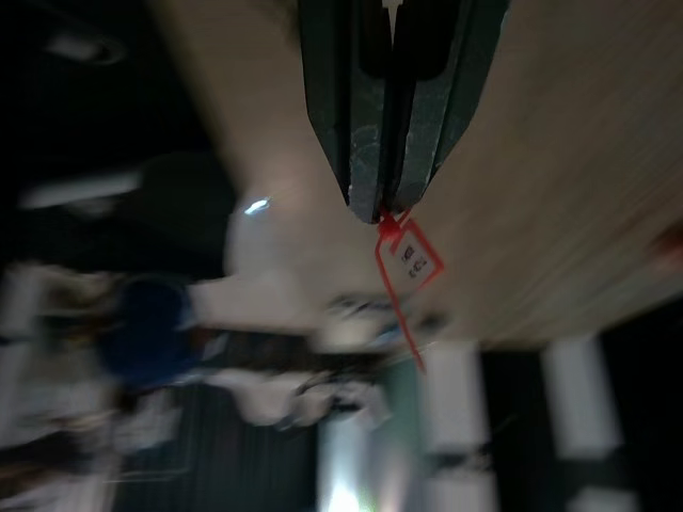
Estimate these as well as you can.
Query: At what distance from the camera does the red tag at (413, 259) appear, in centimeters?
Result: About 9.2 centimeters
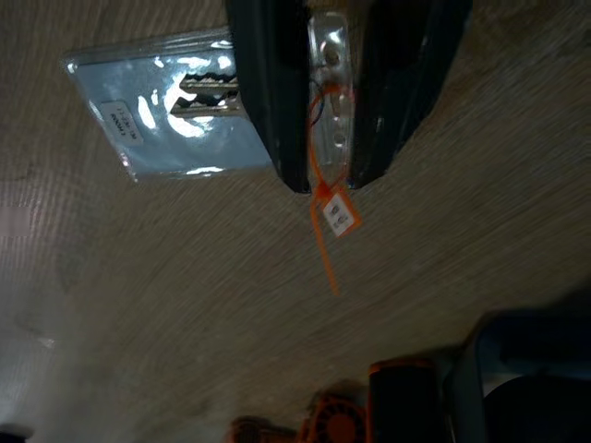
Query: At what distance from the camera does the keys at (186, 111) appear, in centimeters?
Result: About 15.4 centimeters
